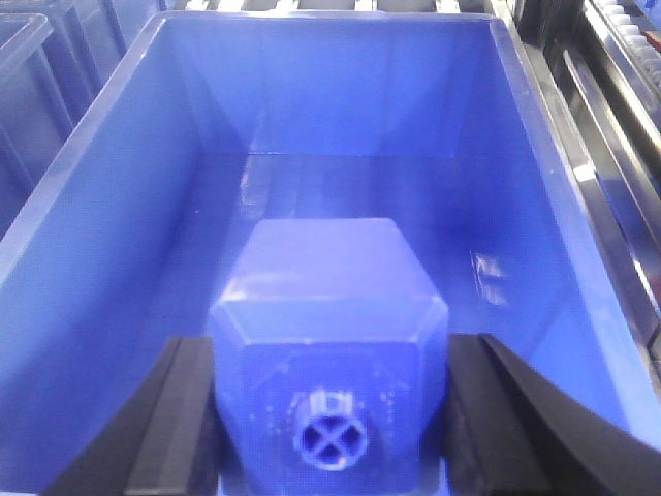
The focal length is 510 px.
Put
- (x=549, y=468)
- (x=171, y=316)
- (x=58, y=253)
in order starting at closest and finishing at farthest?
(x=549, y=468) → (x=58, y=253) → (x=171, y=316)

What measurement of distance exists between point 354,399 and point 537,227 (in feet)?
0.972

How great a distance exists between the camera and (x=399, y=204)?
559mm

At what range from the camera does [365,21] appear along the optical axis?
0.511 meters

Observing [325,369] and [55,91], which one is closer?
[325,369]

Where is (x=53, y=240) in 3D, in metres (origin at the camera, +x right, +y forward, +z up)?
(-0.177, 0.331, -0.006)

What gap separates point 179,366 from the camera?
0.312 ft

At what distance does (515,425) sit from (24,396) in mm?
314

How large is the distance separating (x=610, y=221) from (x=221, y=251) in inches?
16.16

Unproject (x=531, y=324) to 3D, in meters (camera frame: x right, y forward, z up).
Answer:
(0.138, 0.352, -0.064)

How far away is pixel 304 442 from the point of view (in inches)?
3.43

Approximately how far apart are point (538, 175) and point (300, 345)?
0.310 meters

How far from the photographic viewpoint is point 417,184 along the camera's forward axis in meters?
0.579

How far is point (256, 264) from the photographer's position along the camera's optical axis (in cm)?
10.1

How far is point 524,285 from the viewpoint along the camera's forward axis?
36.8cm

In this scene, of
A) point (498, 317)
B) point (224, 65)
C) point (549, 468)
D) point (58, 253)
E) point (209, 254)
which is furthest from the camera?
point (224, 65)

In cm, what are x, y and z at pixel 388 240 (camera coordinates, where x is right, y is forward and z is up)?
(1.3, 11.3, -0.2)

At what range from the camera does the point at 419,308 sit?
0.286ft

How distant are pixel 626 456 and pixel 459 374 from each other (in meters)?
0.030

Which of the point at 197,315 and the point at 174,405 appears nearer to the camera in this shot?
the point at 174,405

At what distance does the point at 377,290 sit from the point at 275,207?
0.475 m

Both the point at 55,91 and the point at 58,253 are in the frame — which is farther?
the point at 55,91

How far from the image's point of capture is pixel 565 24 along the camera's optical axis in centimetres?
79.7
